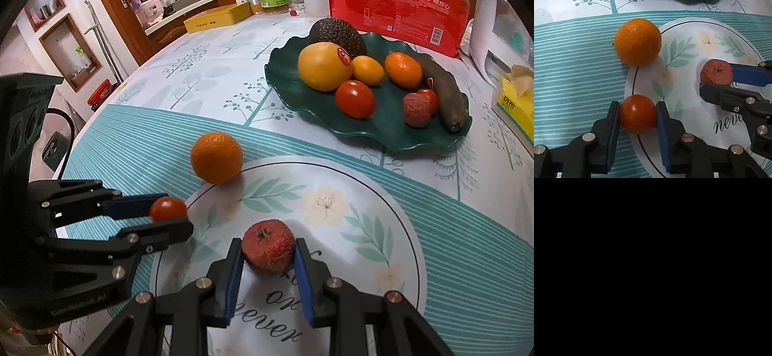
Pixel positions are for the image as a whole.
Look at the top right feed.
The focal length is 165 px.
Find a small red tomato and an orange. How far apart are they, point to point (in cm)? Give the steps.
Small red tomato: pixel (637, 113), depth ≈ 10.1 cm
Orange: pixel (637, 41), depth ≈ 11.9 cm
Offset across the image ≈ 4.8 cm
Depth offset = 11.9 - 10.1 = 1.8 cm
Distance = sqrt(offset across the image^2 + depth offset^2) = sqrt(4.8^2 + 1.8^2) = 5.1 cm
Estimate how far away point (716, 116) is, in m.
0.136
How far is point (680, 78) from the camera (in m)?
0.148
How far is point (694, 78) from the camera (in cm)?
15.0
